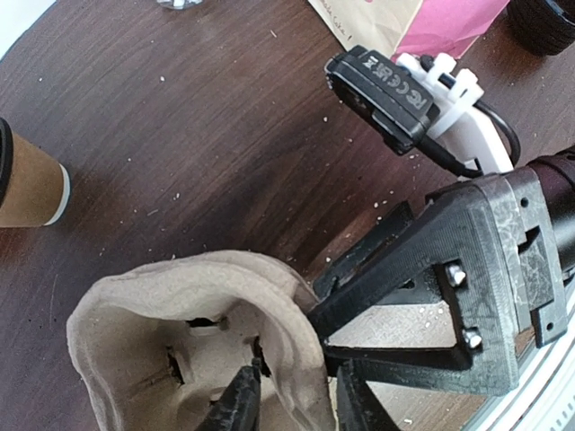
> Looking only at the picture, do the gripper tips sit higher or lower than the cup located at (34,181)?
lower
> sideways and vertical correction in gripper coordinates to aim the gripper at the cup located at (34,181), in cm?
left 20.3cm and up 4.5cm
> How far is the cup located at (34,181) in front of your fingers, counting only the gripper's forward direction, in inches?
~4.0in
